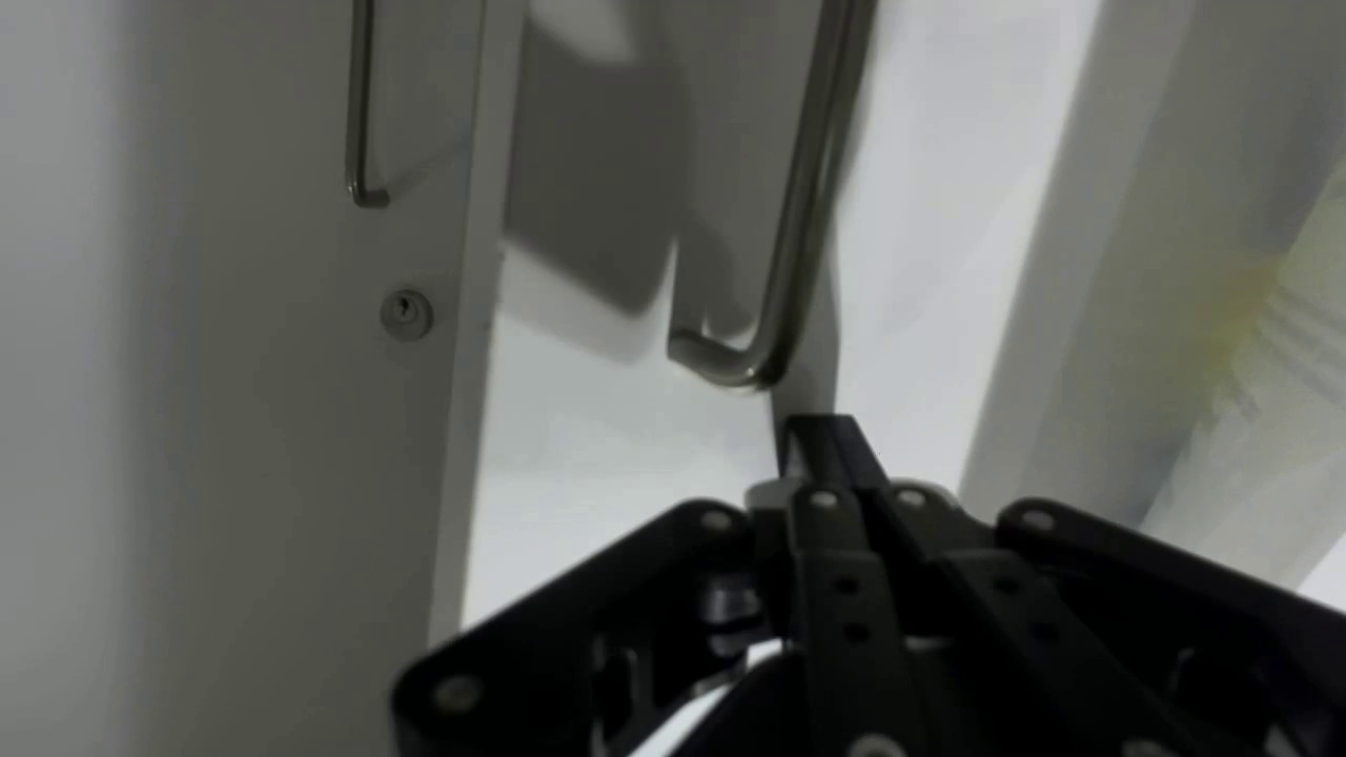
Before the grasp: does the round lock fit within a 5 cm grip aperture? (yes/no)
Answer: yes
